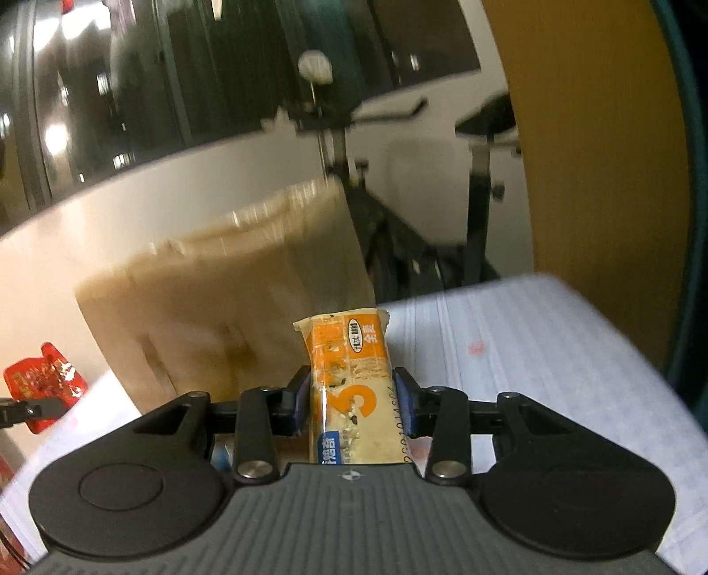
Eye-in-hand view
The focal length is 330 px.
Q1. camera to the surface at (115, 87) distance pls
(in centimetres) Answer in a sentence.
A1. The surface at (115, 87) sits about 95.1cm away.

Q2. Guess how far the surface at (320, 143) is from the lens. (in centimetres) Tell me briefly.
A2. Around 150.2cm.

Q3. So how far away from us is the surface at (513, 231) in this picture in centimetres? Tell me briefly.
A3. 106.6cm from the camera.

